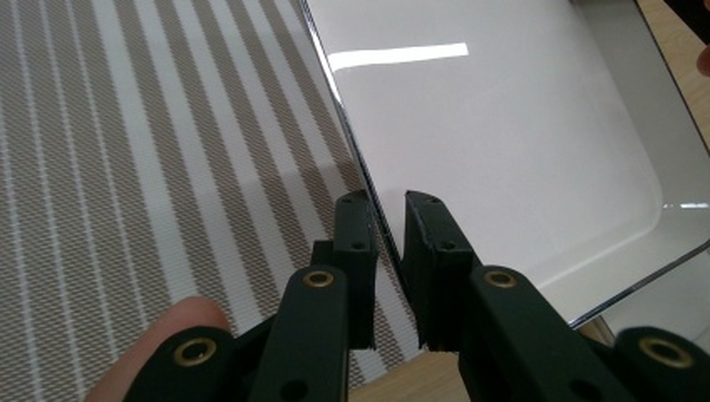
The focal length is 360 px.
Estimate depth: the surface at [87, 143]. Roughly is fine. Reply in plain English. In this image, the depth of the surface at [87, 143] is roughly 0.18 meters.
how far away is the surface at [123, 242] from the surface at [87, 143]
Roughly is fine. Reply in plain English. As the crow flies, the surface at [87, 143] to the surface at [123, 242] is 0.06 meters.
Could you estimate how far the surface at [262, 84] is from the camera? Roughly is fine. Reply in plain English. The surface at [262, 84] sits 0.23 meters from the camera.
